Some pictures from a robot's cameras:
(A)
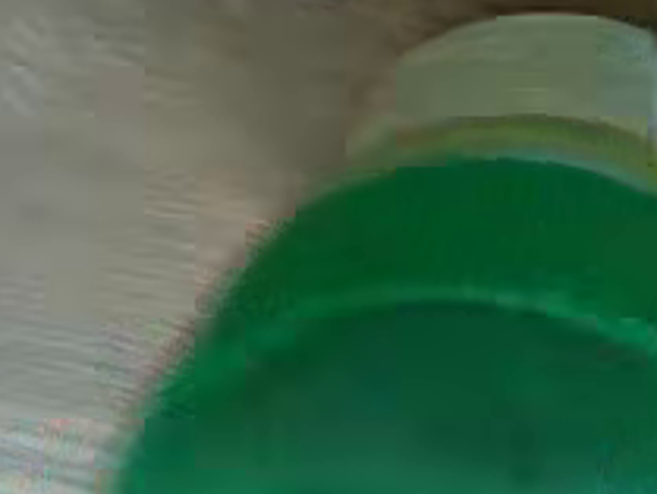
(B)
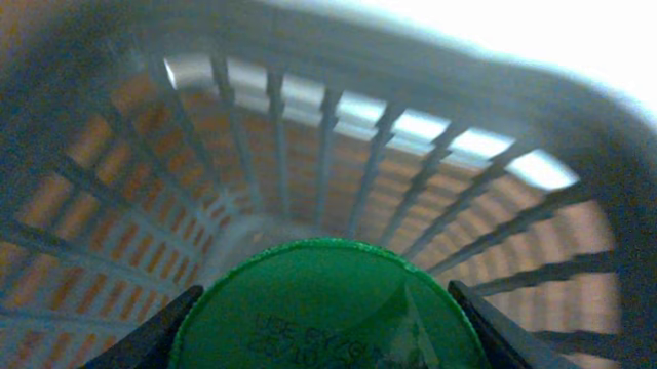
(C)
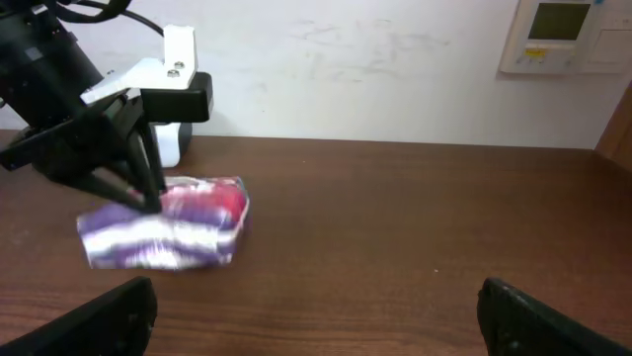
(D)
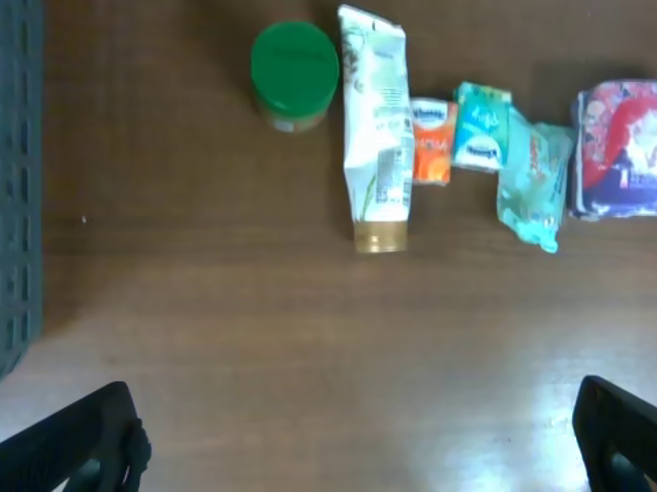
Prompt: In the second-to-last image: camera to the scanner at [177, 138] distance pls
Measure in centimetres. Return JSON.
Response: {"estimate_cm": 49.1}

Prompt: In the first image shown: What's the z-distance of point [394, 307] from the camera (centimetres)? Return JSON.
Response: {"estimate_cm": 8.2}

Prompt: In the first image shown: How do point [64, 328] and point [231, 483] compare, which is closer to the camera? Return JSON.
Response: {"estimate": "point [231, 483]"}

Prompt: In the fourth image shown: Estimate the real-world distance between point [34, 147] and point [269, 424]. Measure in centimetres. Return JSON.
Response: {"estimate_cm": 31.6}

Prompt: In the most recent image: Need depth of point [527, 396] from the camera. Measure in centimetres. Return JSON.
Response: {"estimate_cm": 44.5}

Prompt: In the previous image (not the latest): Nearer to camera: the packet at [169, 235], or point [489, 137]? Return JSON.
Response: {"estimate": "packet at [169, 235]"}

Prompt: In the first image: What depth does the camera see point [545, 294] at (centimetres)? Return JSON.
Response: {"estimate_cm": 7.9}

